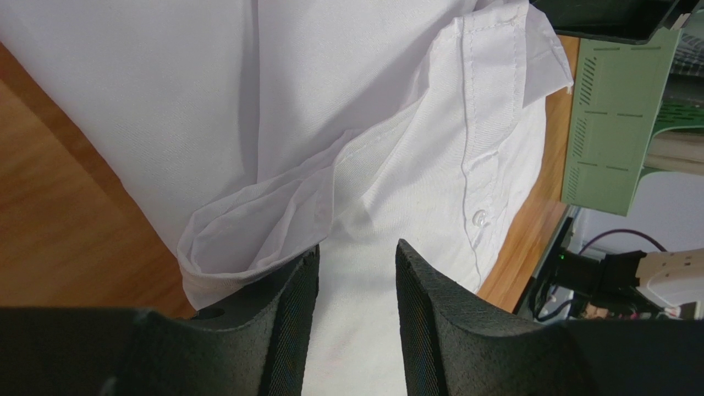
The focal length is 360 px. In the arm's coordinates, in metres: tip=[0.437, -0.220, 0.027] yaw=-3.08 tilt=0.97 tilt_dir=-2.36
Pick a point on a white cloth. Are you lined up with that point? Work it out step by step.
White cloth: at (326, 122)
Where the gripper would land if it went straight down: (341, 241)
Gap right in the picture ≈ -0.009 m
Gap up in the picture ≈ 0.051 m
Picture right, in the arm's axes = (cos(yaw), sin(yaw)) = (cos(-3.08), sin(-3.08)) = (-0.998, -0.062)
Picture up, in the arm's axes = (-sin(yaw), cos(yaw)) = (0.062, -0.998)
Move = gap right * picture right + gap up * picture up = -0.009 * (-0.998, -0.062) + 0.051 * (0.062, -0.998) = (0.012, -0.050) m
Goal = tip + move = (0.437, -0.220) + (0.012, -0.050) = (0.449, -0.270) m
Distance to move = sqrt(0.012^2 + (-0.050)^2) = 0.051 m
Lined up (within 0.02 m)? 0.051 >= 0.02, so no
